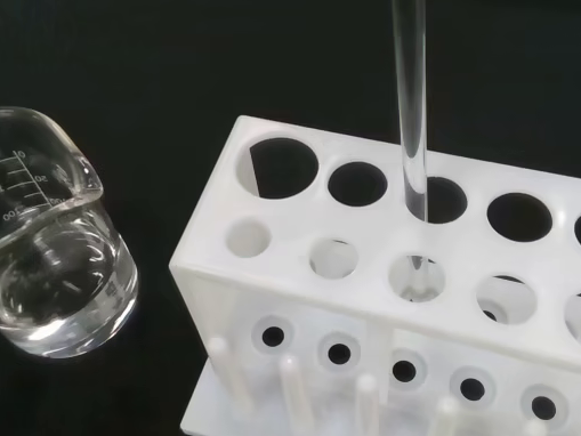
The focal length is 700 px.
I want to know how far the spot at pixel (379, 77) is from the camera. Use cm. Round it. 40 cm
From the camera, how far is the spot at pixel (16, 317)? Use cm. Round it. 28 cm
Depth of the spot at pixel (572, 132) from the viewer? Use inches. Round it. 14 in
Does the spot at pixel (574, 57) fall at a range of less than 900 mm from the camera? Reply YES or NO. YES
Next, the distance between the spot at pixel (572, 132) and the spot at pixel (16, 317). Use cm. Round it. 28 cm
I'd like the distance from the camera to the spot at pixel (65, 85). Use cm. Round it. 42 cm
